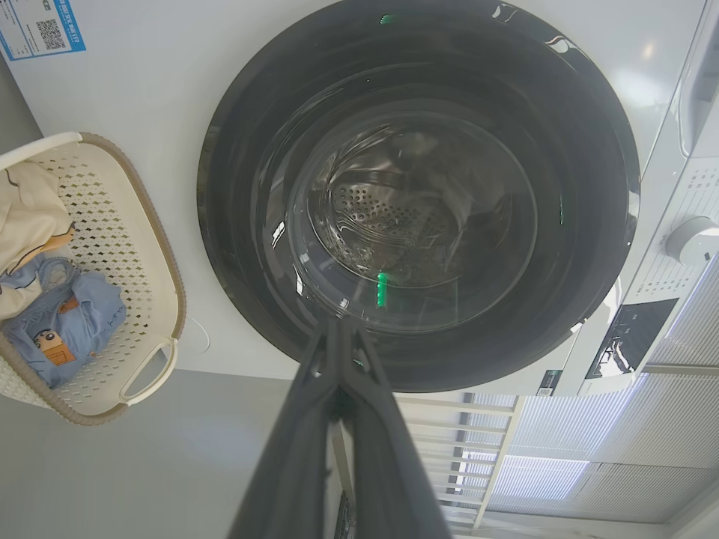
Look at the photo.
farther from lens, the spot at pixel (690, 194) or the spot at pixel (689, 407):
the spot at pixel (689, 407)
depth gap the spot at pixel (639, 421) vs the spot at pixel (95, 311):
134.0 cm
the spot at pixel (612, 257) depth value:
38.4 cm
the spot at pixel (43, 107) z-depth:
38.8 cm
